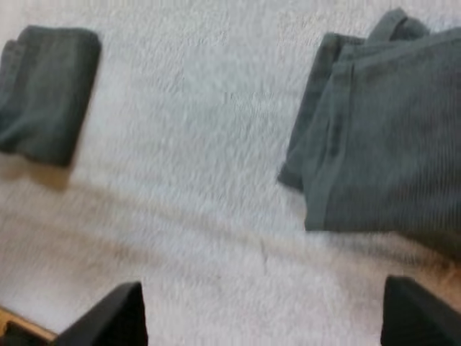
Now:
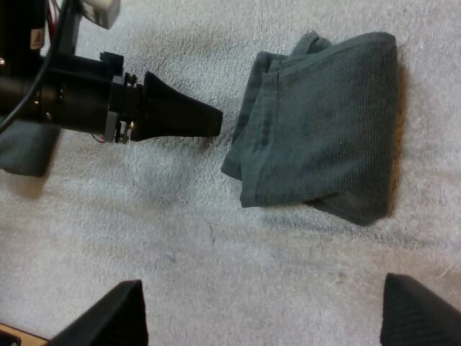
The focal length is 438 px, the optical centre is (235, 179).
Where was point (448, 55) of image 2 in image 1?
out of view
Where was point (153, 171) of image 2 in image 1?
[193, 171]
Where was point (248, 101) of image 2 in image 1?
[310, 95]
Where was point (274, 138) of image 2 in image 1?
[347, 148]
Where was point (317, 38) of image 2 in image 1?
[405, 18]
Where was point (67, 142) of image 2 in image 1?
[93, 130]
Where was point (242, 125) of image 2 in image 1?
[303, 126]
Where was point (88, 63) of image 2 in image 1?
moved
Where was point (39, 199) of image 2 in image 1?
[64, 192]
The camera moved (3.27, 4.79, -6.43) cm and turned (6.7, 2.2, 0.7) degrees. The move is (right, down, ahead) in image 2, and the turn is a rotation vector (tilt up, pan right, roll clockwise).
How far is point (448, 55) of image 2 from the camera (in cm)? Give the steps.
In image 1: out of view, so can't triangulate
Depth by eye: about 35.2 cm
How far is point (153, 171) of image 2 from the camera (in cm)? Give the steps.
In image 1: (193, 171)
Lens distortion: small
With the camera's turn undone = (193, 171) rotated by (-6.7, -2.2, -0.7) degrees = (176, 223)
Shift in y = 223 - 171 = 52 px
Pixels from centre = 223 - 179 = 44 px
Depth = (focal length * move down - pixels from centre * move ahead) / shift = (438 * 4.79 - 44 * (-6.43)) / 52 = (2098.02 - (-282.92)) / 52 = 2380.94 / 52 = 45.8 cm
